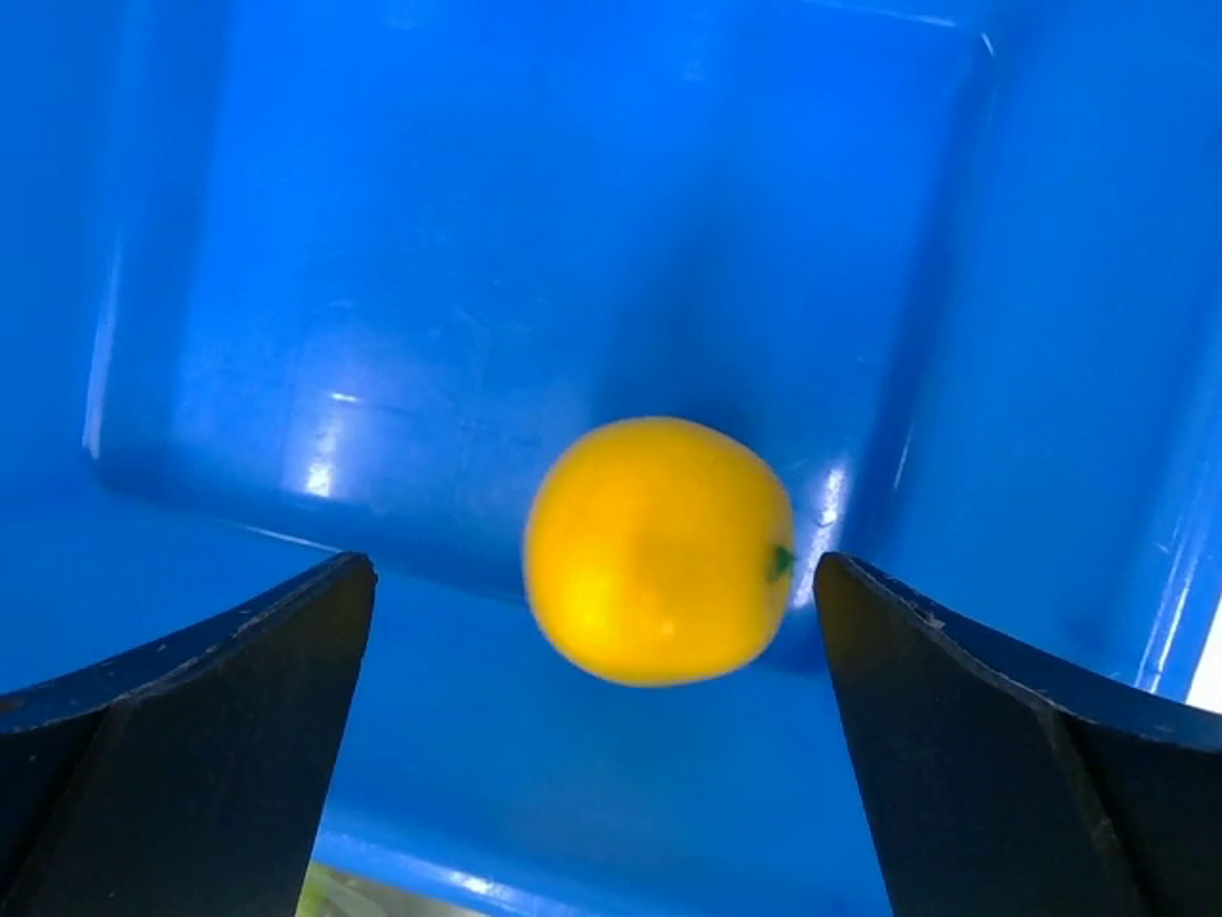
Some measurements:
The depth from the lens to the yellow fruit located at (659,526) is 20.1 cm.
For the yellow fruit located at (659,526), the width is 7.7 cm.
